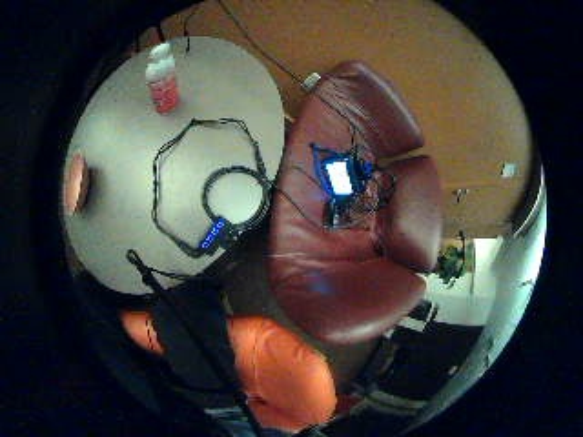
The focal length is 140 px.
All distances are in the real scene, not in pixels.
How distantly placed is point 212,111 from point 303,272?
474 millimetres

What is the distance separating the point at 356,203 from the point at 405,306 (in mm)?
398

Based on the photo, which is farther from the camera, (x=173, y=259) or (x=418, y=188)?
(x=418, y=188)

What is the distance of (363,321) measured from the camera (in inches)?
8.01

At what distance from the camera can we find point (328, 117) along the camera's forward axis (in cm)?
47.8

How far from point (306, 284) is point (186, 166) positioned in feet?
1.26

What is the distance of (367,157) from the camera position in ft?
2.21

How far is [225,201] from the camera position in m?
0.31

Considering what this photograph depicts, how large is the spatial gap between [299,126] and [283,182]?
0.713 feet

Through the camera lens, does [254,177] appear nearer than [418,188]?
Yes

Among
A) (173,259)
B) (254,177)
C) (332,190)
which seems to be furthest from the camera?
(332,190)

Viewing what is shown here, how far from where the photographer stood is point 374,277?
13.52 inches

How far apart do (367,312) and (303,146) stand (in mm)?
475

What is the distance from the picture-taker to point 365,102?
46.8 cm

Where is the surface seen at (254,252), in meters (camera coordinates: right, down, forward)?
(-0.167, 0.168, 0.525)

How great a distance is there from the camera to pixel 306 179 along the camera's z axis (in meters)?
0.41

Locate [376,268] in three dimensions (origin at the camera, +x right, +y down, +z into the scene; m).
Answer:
(0.268, 0.195, 0.397)

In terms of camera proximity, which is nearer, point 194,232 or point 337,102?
point 194,232

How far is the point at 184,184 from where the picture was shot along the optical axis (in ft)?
0.83

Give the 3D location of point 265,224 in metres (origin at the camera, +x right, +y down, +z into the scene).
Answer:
(-0.126, 0.059, 0.551)

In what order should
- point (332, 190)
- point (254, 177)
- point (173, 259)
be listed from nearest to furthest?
point (173, 259), point (254, 177), point (332, 190)

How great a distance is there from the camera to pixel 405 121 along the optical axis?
0.46m

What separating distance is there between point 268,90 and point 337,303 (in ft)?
2.09
